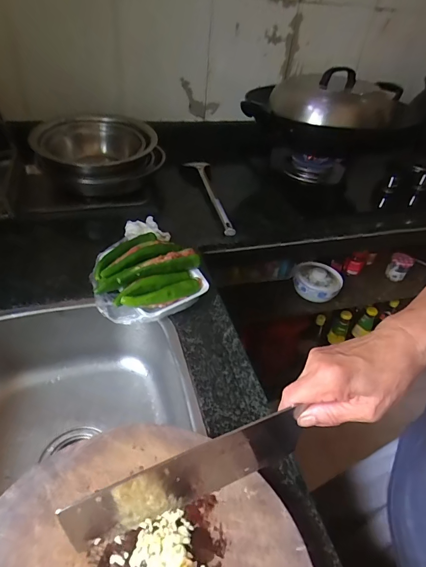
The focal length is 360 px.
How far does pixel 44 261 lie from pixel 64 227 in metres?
0.128

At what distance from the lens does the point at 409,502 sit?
39.4 centimetres

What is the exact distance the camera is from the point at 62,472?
36.1 centimetres

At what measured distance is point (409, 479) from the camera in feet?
1.346

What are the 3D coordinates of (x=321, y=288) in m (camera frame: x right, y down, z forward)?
(0.334, 0.017, 1.112)

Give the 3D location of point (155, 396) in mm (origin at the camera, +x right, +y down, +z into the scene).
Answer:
(-103, 202, 641)

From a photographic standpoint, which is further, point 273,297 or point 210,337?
point 273,297

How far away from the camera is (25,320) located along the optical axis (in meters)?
0.578

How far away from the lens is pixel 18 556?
1.002 feet

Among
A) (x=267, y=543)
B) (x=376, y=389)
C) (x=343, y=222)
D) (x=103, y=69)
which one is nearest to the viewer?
(x=376, y=389)

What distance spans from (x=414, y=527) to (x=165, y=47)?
112.5 centimetres

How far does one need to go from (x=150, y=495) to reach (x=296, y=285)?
89.2 cm

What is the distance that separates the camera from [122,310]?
0.575 m

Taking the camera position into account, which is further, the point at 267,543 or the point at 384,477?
the point at 384,477

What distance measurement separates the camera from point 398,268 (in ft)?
4.078

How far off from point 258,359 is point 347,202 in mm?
749

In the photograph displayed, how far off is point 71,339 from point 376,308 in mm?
1104

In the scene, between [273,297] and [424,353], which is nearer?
[424,353]

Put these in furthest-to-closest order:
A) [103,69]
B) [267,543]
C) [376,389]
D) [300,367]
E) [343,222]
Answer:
[300,367]
[103,69]
[343,222]
[267,543]
[376,389]

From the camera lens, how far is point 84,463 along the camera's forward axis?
1.212ft

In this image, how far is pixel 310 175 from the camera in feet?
3.241

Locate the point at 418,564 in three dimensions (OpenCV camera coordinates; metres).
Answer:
(0.212, 0.291, 0.372)

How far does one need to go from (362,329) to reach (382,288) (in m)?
0.173
